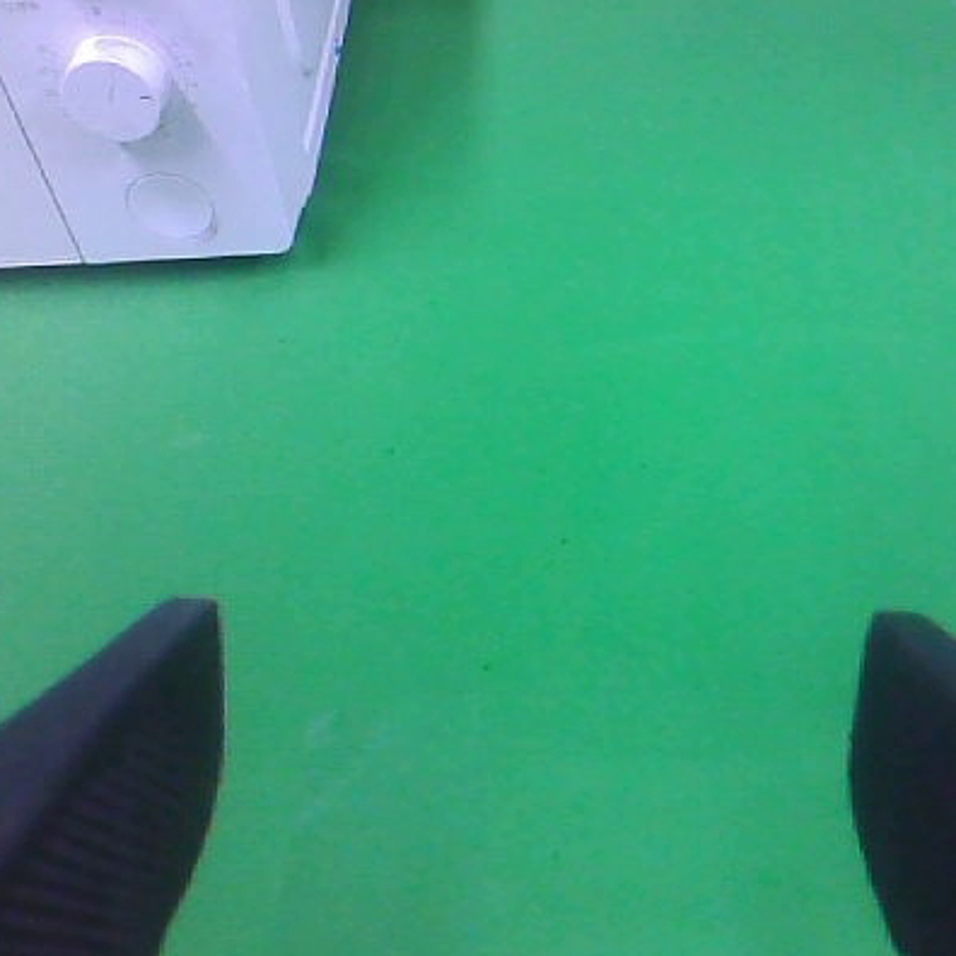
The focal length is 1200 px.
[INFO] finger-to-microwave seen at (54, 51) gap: 15.9 inches
